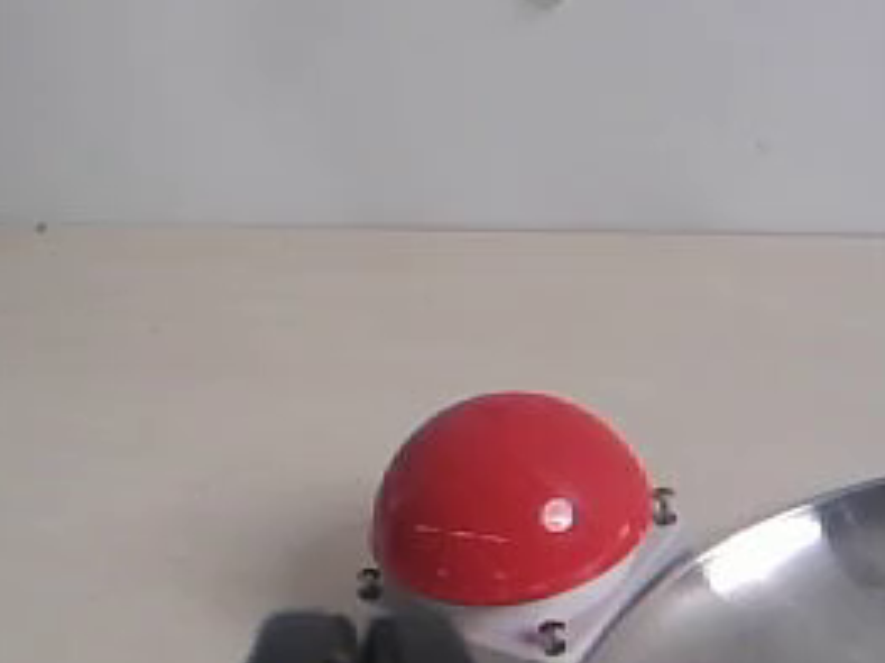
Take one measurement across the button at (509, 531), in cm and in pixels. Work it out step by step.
Real size ~ 8.7 cm
Edge pixels: (412, 439), (607, 625)
Size in pixels = sqrt((607 - 412)**2 + (625 - 439)**2) = 269 px
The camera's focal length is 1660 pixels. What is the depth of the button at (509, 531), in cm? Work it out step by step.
Depth = focal length * real size / size in pixels = 1660 * 8.7 / 269 = 53.7 cm
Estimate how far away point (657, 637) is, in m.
0.532
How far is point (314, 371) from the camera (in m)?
0.764
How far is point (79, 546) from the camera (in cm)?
68.2
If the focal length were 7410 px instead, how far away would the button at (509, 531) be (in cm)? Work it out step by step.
Depth = focal length * real size / size in pixels = 7410 * 8.7 / 269 = 239.7 cm
